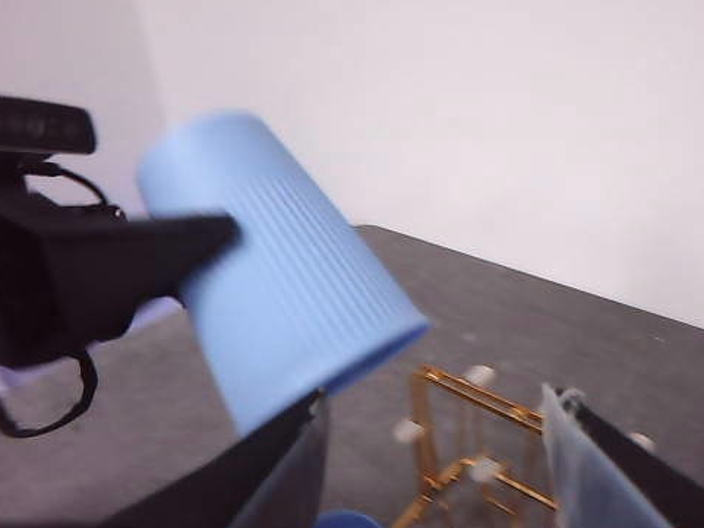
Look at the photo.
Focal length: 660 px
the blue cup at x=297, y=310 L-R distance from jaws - 6.3 cm left
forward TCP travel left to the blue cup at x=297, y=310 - 14.1 cm
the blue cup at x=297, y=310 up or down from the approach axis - down
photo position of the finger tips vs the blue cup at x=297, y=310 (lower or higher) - lower
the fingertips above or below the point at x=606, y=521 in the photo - above
